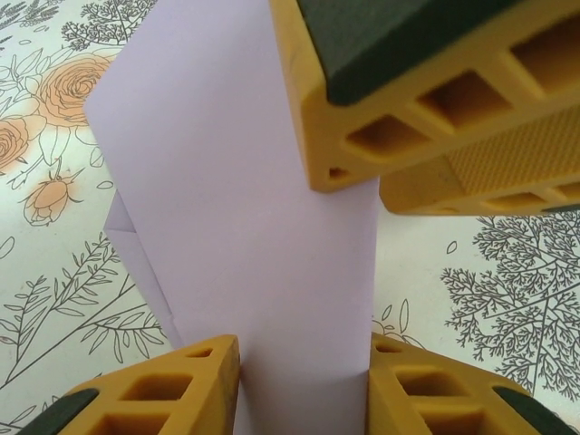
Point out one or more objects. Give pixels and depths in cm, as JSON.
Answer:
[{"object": "folded lilac sheet", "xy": [245, 227], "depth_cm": 9.4}]

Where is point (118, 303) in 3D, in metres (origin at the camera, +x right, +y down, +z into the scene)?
(-0.056, 0.028, 0.118)

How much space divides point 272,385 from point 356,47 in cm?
8.2

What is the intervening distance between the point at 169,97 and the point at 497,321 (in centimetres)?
12.8

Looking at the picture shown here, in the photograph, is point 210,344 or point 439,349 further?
point 439,349

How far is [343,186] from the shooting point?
0.237ft

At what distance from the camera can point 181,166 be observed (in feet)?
0.362

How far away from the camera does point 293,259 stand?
8.4 centimetres

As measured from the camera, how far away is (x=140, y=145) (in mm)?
124

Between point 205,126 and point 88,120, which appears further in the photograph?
point 88,120

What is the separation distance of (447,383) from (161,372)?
2.22 inches

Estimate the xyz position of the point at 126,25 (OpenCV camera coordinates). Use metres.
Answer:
(-0.079, -0.094, 0.174)

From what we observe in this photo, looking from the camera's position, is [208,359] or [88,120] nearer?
[208,359]

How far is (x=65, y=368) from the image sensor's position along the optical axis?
11.0 cm

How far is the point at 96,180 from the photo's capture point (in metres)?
0.138

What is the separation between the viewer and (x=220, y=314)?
0.329 ft

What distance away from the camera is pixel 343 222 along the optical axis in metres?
0.077

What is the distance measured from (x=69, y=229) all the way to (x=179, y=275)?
5.1cm
